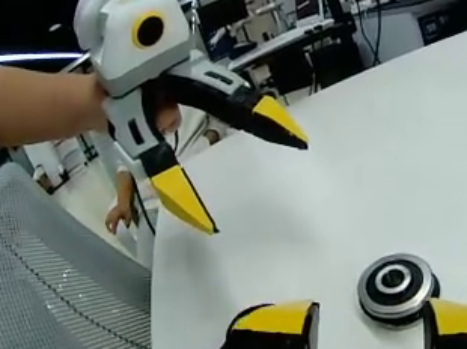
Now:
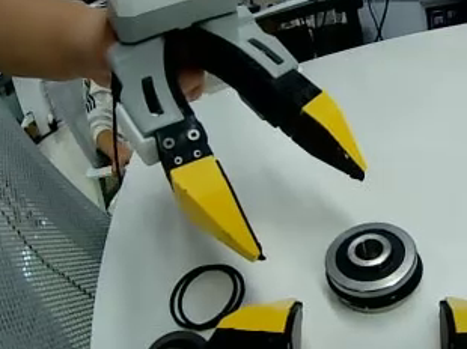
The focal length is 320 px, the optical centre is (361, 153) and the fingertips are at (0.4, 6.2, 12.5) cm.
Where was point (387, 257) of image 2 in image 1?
[409, 284]
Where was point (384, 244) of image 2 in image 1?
[405, 272]
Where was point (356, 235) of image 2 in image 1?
[381, 266]
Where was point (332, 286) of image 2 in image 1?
[365, 311]
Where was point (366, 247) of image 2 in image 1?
[391, 276]
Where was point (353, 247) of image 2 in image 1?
[379, 277]
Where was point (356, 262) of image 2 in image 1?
[383, 290]
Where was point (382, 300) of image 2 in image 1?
[406, 319]
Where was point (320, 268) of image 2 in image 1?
[354, 296]
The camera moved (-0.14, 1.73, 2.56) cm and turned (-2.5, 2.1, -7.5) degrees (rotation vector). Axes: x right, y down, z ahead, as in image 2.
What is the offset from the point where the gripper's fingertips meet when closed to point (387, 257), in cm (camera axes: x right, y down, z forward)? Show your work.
Match in image 1: (409, 284)
Lens distortion: too large to triangulate
Estimated depth: about 13.2 cm
Right of the camera: about 1.1 cm
Down from the camera: about 4.5 cm
From the fingertips = (right, down, depth) - fingertips = (1.1, 4.5, 13.2) - (0.4, 6.2, 12.5) = (0.7, -1.7, 0.7) cm
Between the fingers? maybe
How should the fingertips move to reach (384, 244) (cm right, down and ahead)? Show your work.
Match in image 1: (405, 272)
Lens distortion: too large to triangulate
Estimated depth: about 13.8 cm
Right of the camera = (x - centre x) * depth / focal length = (384 - 361) * 13.8 / 320 = 1.0 cm
Down from the camera = (y - centre y) * depth / focal length = (244 - 153) * 13.8 / 320 = 3.9 cm
From the fingertips = (right, down, depth) - fingertips = (1.0, 3.9, 13.8) - (0.4, 6.2, 12.5) = (0.6, -2.3, 1.3) cm
Between the fingers? no
